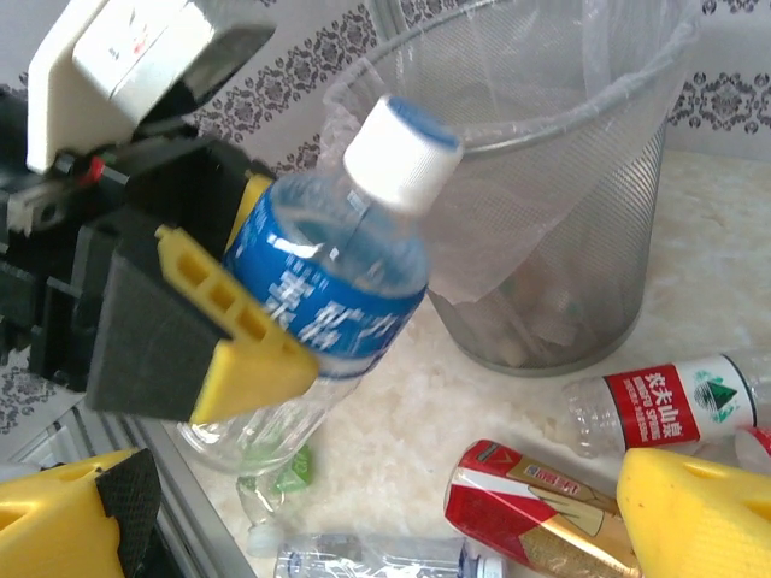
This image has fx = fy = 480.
After exchanging the positions of the blue-labelled bottle seen at [322, 295] and the red-labelled bottle seen at [661, 402], would the camera see the red-labelled bottle seen at [661, 402] as the nearer of the two?
Answer: yes
Tap the blue-labelled bottle seen at [322, 295] on its side farthest from the red-labelled bottle seen at [661, 402]. Does it scoot right or left as the camera sees it?
Answer: right
